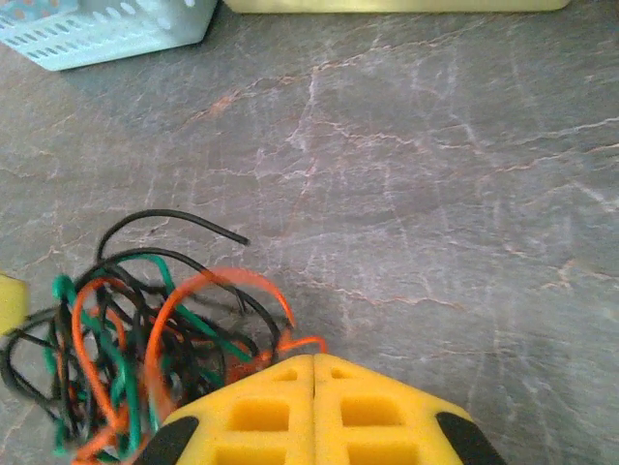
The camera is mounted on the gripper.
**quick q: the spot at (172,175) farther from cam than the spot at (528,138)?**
Yes

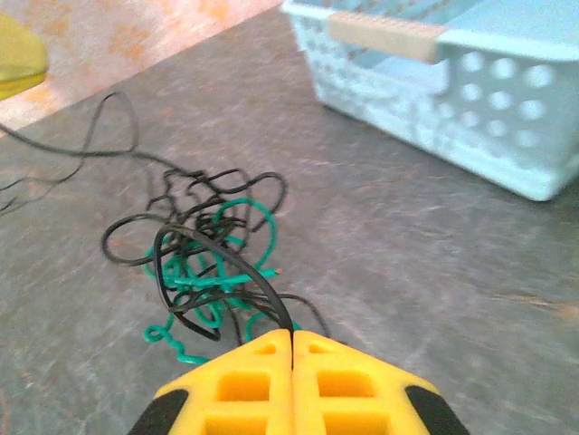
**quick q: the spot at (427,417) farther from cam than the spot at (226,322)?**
No

